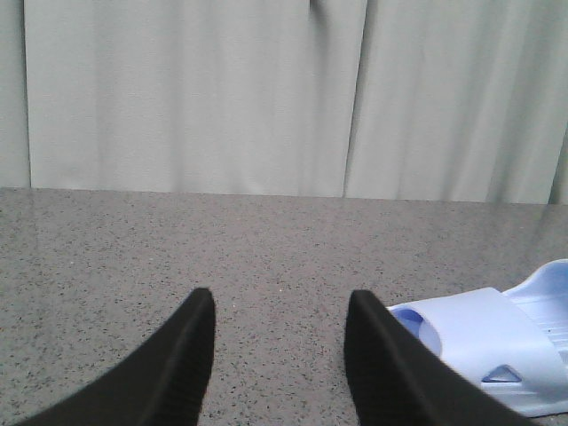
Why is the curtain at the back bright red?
It isn't red; it's whitish grey
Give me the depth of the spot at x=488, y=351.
29.6 cm
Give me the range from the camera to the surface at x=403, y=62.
62.4 cm
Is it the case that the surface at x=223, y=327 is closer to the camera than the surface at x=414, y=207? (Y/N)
Y
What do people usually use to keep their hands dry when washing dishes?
Rubber gloves
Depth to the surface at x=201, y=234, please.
50.8 cm
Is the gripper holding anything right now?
No, nothing
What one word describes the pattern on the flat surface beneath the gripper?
Speckled
